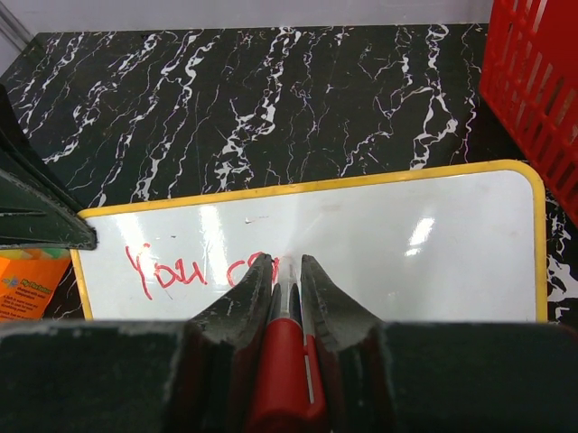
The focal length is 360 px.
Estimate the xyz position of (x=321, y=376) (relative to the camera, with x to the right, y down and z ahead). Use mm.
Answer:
(5, 28, 64)

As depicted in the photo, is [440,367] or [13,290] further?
[13,290]

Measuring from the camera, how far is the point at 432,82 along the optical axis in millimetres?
433

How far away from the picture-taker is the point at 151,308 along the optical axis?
9.36 inches

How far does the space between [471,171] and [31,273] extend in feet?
1.324

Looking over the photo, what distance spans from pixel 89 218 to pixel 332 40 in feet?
1.376

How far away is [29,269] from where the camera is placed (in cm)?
34.9

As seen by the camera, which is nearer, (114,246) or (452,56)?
(114,246)

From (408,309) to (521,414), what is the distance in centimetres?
19.0

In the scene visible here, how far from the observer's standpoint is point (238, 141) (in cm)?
44.4

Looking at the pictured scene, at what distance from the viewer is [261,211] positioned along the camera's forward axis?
218 mm

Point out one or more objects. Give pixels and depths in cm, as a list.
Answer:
- red marker (289, 370): 7.3 cm

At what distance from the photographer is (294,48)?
51.1cm

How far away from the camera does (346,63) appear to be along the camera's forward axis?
0.476 m

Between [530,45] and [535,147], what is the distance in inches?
3.59

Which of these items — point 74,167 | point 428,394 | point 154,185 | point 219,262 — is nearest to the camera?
point 428,394

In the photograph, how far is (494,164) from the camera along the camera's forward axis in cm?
19.5

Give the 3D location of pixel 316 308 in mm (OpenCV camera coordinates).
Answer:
(6, 22, 90)
